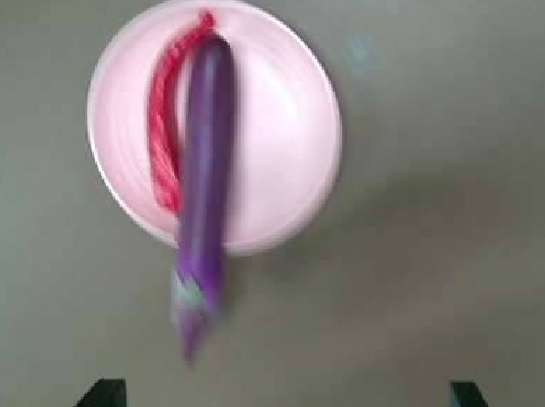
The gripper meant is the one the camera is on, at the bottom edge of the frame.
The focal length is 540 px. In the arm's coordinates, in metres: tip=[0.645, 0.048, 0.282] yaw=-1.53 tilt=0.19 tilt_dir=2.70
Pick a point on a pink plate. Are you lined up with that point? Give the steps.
Pink plate: pixel (286, 154)
Spot straight below the gripper: (342, 174)
Offset right in the image ≈ -0.045 m
Offset up in the image ≈ 0.017 m
Image right, in the arm's axes = (cos(yaw), sin(yaw)) = (cos(-1.53), sin(-1.53)) = (0.041, -0.999)
Image up, in the arm's axes = (-sin(yaw), cos(yaw)) = (0.999, 0.041)
Move = offset right * image right + offset up * image up = -0.045 * (0.041, -0.999) + 0.017 * (0.999, 0.041) = (0.015, 0.046) m
Target = tip + move = (0.645, 0.048) + (0.015, 0.046) = (0.660, 0.094) m
Distance to move = sqrt(0.015^2 + 0.046^2) = 0.048 m
Lined up (within 0.02 m)? 0.048 >= 0.02, so no
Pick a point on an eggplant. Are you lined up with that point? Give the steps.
Eggplant: pixel (205, 161)
Spot straight below the gripper: (342, 174)
Offset right in the image ≈ -0.102 m
Offset up in the image ≈ 0.018 m
Image right, in the arm's axes = (cos(yaw), sin(yaw)) = (cos(-1.53), sin(-1.53)) = (0.041, -0.999)
Image up, in the arm's axes = (-sin(yaw), cos(yaw)) = (0.999, 0.041)
Move = offset right * image right + offset up * image up = -0.102 * (0.041, -0.999) + 0.018 * (0.999, 0.041) = (0.014, 0.103) m
Target = tip + move = (0.645, 0.048) + (0.014, 0.103) = (0.659, 0.151) m
Distance to move = sqrt(0.014^2 + 0.103^2) = 0.104 m
Lined up (within 0.02 m)? 0.104 >= 0.02, so no
